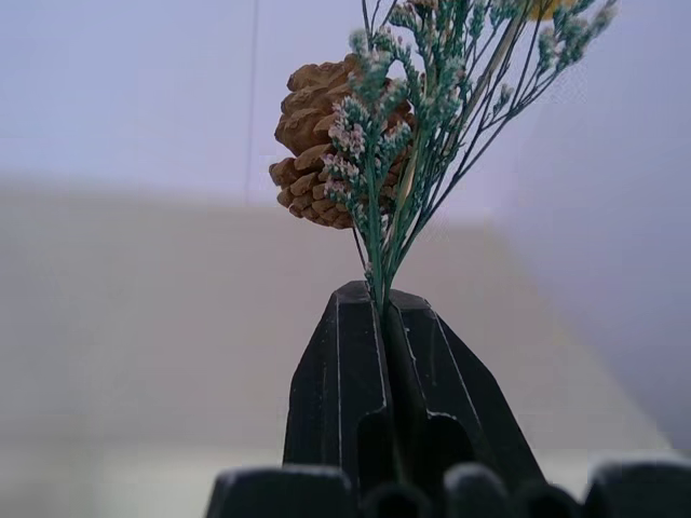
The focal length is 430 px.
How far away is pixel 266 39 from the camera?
522 mm

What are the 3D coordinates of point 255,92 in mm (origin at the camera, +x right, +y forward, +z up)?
(-109, 552, 215)

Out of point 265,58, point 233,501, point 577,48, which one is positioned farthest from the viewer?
point 265,58

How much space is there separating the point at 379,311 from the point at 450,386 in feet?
0.072

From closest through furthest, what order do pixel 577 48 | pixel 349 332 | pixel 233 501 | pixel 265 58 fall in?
pixel 233 501
pixel 349 332
pixel 577 48
pixel 265 58

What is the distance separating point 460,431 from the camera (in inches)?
2.36

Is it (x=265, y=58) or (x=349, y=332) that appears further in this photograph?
(x=265, y=58)

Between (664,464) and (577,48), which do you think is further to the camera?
(577,48)

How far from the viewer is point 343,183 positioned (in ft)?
0.311

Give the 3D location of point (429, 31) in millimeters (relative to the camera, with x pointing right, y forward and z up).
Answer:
(18, 87, 46)

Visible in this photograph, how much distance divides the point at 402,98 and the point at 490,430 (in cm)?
6.5

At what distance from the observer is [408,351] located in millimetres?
70

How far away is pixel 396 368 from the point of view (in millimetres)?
70

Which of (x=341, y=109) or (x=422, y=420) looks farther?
(x=341, y=109)

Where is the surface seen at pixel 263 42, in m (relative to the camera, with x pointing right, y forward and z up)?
(-0.093, 0.523, 0.266)

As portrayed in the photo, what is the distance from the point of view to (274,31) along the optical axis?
51.8 cm

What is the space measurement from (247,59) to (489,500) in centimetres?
57.2

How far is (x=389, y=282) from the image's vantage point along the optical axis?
91mm

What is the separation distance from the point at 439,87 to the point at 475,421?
64 millimetres

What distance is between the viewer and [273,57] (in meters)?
0.533

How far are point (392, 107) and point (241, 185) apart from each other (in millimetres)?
545

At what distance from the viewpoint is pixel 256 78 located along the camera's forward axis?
54.3 centimetres
